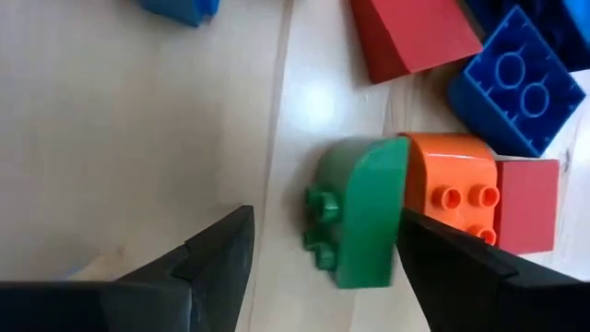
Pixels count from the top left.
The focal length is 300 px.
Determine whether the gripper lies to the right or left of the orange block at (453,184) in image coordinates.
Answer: left
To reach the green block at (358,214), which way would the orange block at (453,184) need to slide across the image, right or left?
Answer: left
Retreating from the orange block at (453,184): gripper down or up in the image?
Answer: down
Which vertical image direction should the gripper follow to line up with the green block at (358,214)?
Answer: up
